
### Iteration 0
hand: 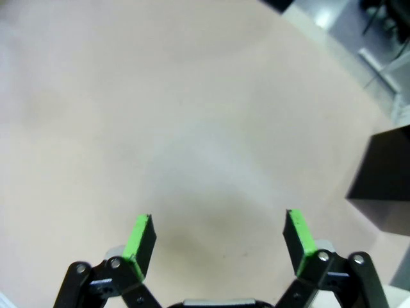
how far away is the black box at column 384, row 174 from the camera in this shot 229mm

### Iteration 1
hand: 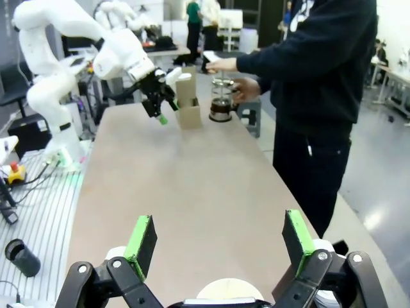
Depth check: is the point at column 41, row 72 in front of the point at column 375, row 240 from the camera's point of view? Yes
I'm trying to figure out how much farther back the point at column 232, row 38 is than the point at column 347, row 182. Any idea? 3226mm
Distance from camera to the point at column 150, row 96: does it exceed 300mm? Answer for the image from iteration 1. Yes
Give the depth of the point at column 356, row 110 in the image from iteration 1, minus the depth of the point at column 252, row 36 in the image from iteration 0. 318mm
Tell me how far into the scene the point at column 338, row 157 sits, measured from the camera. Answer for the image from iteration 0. 286mm
